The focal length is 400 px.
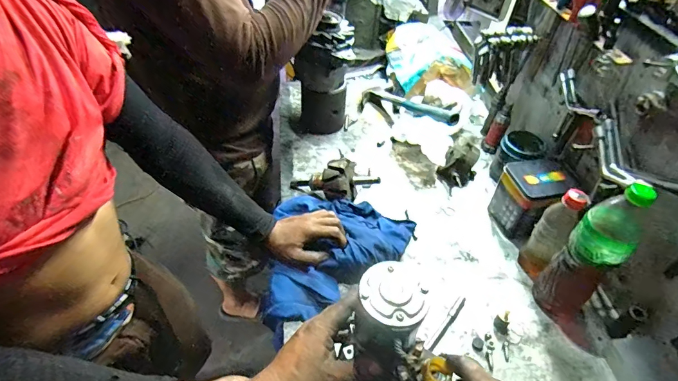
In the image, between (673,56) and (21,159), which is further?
(673,56)

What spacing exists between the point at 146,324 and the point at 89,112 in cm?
41.9

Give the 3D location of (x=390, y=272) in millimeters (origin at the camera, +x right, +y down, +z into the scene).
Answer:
(54, 85, 409)

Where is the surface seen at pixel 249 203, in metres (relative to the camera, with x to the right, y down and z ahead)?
(-0.159, 0.022, 0.699)

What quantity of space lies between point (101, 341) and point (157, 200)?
1326 mm

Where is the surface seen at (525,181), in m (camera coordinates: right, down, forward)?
(0.358, -0.018, 0.757)

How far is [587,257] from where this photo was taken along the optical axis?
23.01 inches

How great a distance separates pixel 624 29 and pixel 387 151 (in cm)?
51.0

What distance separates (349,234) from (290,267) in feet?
0.403

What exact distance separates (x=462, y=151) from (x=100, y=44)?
2.216 ft

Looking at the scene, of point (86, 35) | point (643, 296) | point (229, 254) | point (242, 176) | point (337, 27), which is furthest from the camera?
point (229, 254)

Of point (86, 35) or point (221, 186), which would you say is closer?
point (86, 35)

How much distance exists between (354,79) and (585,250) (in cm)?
83.9

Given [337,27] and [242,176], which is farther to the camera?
[242,176]

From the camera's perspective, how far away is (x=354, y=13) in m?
1.180

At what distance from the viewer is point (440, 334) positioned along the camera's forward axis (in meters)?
0.658

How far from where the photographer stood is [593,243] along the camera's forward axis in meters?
0.574

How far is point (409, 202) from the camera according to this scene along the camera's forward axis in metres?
0.862

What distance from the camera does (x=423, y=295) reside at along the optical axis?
15.36 inches

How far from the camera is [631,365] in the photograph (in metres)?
0.622

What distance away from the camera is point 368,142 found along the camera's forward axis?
3.294ft

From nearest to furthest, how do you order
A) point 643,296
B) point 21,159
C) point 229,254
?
point 21,159 < point 643,296 < point 229,254

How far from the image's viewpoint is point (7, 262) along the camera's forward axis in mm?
410
